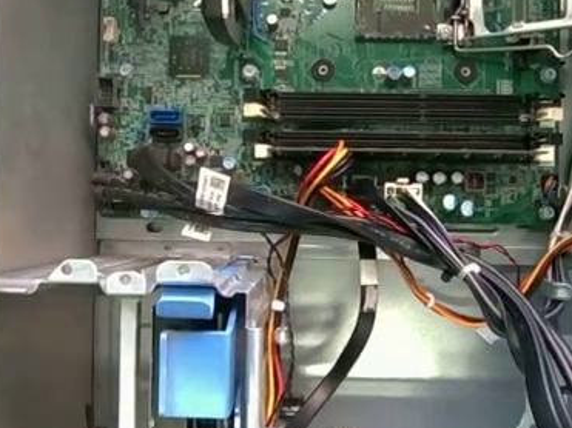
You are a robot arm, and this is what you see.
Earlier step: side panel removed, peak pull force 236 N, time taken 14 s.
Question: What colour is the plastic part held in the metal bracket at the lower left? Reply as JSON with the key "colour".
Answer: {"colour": "blue"}

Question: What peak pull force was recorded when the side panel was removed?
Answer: The peak pull force was 236 N.

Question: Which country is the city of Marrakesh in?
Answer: Marrakesh is in Morocco.

Question: How far away from the viewer does the motherboard located at (410, 36) sit?
Answer: Around 319 mm.

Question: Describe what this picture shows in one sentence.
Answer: The inside of an open metal computer case, with a green circuit board at the top, bundles of cables across the middle and right, and a blue plastic part in a metal bracket at the lower left.

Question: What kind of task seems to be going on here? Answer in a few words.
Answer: Working inside an open computer

